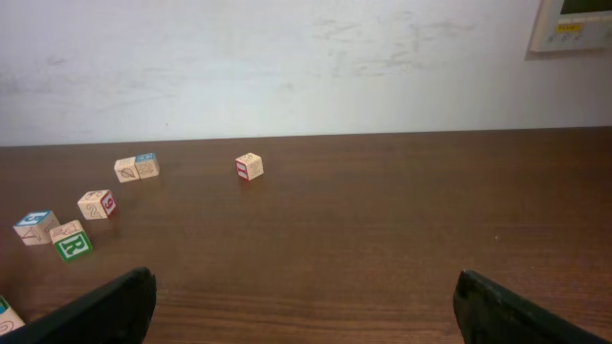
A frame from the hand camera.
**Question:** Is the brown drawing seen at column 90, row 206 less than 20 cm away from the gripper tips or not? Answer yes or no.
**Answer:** no

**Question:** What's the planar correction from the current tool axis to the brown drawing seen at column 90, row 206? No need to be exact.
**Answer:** 0.29 m left and 0.15 m down

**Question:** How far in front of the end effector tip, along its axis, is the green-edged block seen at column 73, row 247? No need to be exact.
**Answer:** 0.22 m

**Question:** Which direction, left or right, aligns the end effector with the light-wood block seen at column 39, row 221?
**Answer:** left

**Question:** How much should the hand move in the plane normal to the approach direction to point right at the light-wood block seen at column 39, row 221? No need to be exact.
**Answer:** 0.33 m left and 0.14 m down

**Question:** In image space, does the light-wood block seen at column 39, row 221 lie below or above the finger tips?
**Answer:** above

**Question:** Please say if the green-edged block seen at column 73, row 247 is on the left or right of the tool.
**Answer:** left

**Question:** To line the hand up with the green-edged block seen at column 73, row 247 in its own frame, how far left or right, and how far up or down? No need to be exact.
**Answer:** 0.27 m left and 0.16 m down

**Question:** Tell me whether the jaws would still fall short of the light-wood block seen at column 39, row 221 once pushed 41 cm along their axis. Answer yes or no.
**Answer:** no

